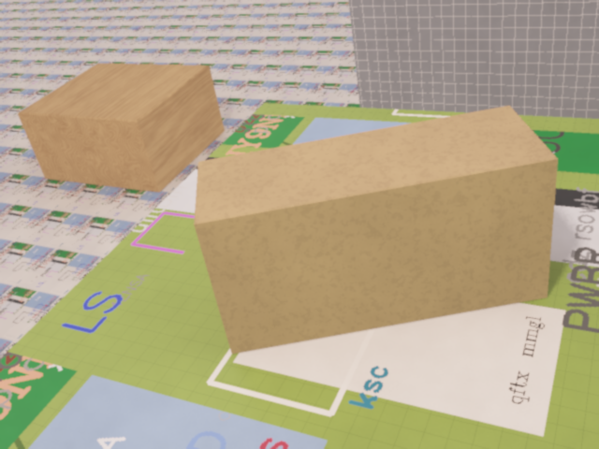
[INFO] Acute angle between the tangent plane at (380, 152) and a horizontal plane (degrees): 0 deg
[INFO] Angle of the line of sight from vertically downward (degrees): 56 deg
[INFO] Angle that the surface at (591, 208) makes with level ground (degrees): 0 deg
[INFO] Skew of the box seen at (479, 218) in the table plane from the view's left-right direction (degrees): 5 deg
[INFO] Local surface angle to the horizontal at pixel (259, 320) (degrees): 90 deg
